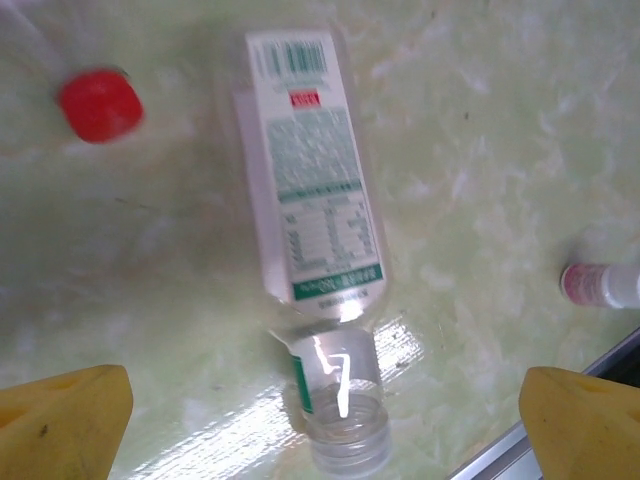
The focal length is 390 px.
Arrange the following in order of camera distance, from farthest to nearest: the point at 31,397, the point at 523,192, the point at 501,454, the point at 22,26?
1. the point at 523,192
2. the point at 501,454
3. the point at 22,26
4. the point at 31,397

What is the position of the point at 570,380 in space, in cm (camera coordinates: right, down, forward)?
(5.2, 2.9, 8.1)

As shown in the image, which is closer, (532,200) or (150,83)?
(150,83)

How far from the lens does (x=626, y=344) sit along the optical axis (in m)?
0.289

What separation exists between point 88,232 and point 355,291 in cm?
13.3

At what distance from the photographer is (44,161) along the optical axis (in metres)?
0.188

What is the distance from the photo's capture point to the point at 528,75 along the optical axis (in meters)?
0.282

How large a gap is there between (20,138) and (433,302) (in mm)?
238

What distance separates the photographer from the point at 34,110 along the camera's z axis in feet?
0.617

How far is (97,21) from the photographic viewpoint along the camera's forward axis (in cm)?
19.9

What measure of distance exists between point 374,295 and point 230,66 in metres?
0.150

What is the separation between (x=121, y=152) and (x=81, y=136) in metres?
0.032

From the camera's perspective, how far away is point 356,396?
18.3 centimetres

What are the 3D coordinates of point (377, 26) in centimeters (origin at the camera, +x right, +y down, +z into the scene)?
(3.7, -13.6, 24.8)

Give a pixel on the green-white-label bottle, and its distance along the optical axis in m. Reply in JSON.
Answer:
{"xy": [315, 225], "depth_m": 0.158}

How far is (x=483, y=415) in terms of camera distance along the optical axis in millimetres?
248

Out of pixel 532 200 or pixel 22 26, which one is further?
pixel 532 200

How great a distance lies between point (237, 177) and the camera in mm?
214

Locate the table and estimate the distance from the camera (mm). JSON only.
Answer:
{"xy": [480, 150], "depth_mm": 264}
